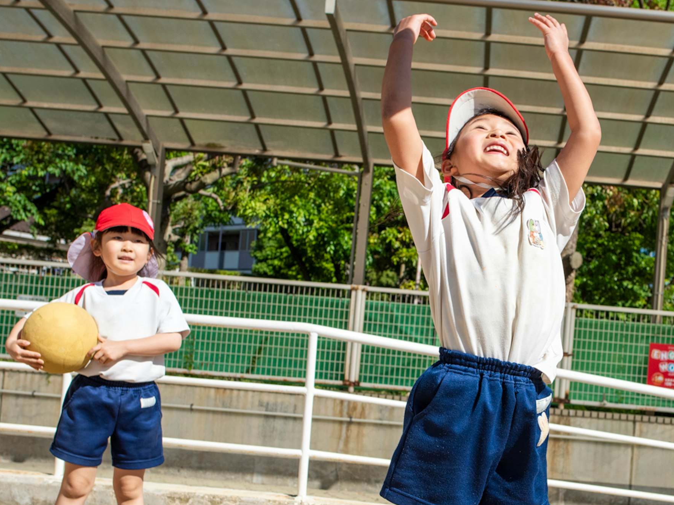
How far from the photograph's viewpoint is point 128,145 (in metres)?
14.5

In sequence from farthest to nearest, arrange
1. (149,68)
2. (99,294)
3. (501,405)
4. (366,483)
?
(149,68) > (366,483) > (99,294) > (501,405)

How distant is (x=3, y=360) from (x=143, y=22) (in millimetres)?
4296

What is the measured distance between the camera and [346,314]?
11.1 m

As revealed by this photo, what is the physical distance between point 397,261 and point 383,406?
1509 cm

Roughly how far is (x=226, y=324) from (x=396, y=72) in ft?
10.8

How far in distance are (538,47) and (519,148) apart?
891cm

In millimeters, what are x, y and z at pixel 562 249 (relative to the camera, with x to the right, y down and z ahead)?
(641, -12, 2625)

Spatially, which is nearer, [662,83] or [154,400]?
[154,400]

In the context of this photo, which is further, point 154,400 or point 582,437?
point 582,437

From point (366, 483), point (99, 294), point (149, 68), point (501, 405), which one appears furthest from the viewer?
point (149, 68)

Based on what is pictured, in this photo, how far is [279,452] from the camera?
552 centimetres

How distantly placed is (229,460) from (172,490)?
18.3 feet

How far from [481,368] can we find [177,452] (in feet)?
29.6

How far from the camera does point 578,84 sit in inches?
103

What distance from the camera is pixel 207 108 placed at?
13.5 meters

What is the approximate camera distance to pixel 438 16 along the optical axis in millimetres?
11204

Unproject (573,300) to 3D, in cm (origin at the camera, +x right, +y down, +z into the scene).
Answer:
(547, 110, 2126)

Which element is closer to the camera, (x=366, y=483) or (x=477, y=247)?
(x=477, y=247)

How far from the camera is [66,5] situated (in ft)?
39.1

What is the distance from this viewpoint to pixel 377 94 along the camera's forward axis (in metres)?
12.4

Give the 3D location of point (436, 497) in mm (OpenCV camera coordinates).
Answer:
(254, 633, 2376)

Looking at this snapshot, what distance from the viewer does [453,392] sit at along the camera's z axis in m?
2.41
